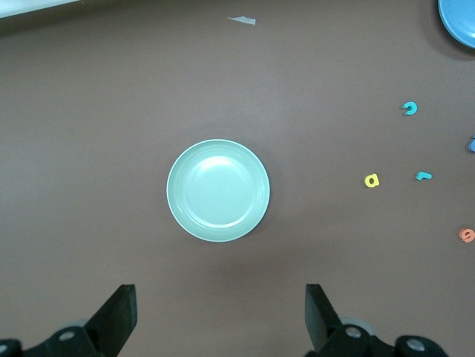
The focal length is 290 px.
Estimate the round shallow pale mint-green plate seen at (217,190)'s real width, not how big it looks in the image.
19.9 cm or so.

